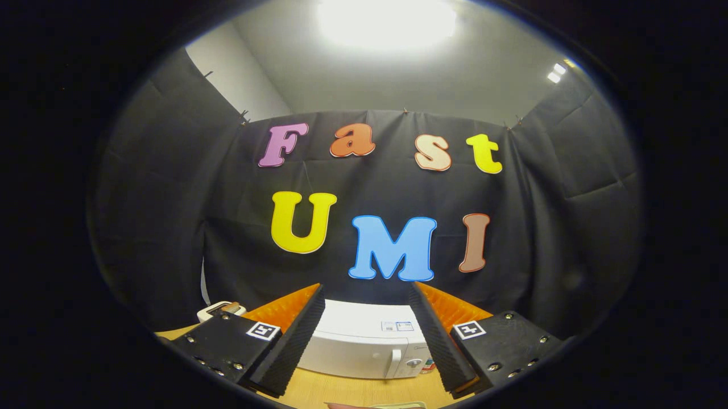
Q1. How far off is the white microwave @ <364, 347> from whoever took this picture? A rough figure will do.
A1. Looking through the camera, the white microwave @ <364, 347> is about 327 millimeters away.

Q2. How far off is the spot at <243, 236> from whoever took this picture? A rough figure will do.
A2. Looking through the camera, the spot at <243, 236> is about 759 millimeters away.

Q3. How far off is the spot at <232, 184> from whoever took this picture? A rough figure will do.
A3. Looking through the camera, the spot at <232, 184> is about 832 millimeters away.

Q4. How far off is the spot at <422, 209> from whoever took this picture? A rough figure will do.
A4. Looking through the camera, the spot at <422, 209> is about 747 millimeters away.

